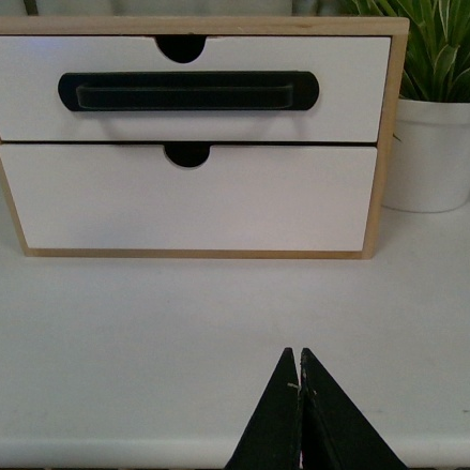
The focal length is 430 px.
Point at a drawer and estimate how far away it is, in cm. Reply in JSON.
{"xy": [261, 197], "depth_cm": 38.3}
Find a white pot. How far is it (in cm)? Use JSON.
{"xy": [444, 139], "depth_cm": 46.0}
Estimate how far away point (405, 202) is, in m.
0.52
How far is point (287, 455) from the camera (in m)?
0.07
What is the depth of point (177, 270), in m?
0.41
